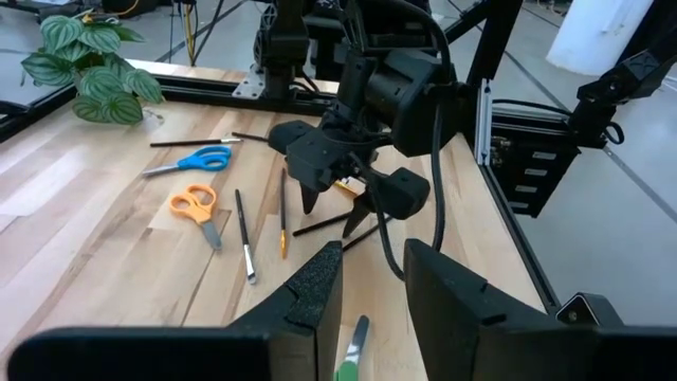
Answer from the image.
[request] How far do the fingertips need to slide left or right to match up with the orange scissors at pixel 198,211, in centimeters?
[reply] About 18.5 cm left.
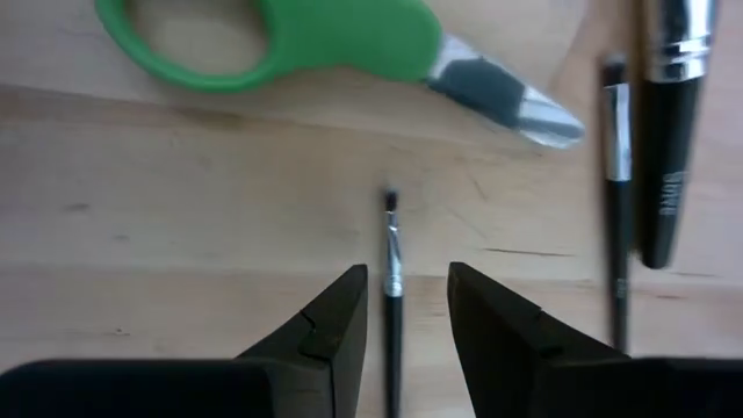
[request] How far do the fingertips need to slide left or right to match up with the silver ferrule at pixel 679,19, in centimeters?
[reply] About 6.3 cm right.
